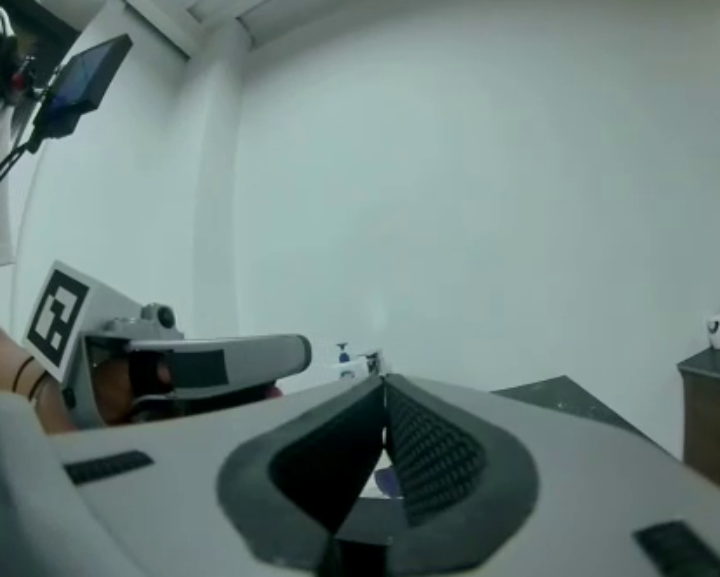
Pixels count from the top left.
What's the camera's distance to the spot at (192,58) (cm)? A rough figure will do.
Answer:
117cm
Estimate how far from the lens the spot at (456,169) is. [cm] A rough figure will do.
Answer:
77cm
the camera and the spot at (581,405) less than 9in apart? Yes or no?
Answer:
no
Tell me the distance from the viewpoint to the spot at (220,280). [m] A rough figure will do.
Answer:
0.99m
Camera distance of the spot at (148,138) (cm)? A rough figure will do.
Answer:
102cm
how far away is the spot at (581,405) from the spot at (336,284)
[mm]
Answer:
749mm
